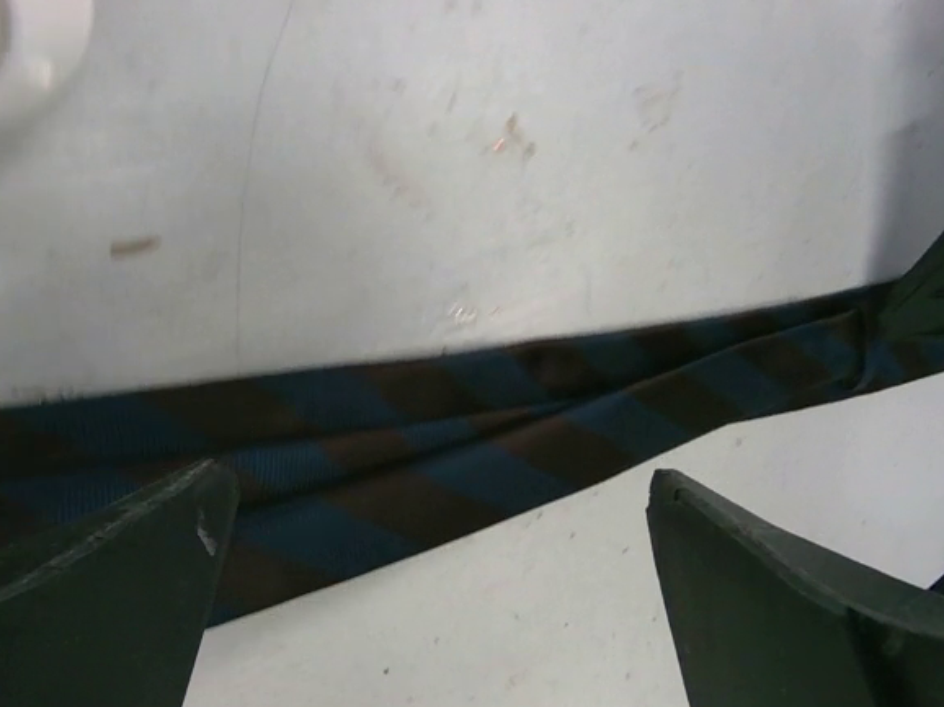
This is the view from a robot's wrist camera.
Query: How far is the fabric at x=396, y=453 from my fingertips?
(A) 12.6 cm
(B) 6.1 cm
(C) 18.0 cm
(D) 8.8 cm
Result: (D) 8.8 cm
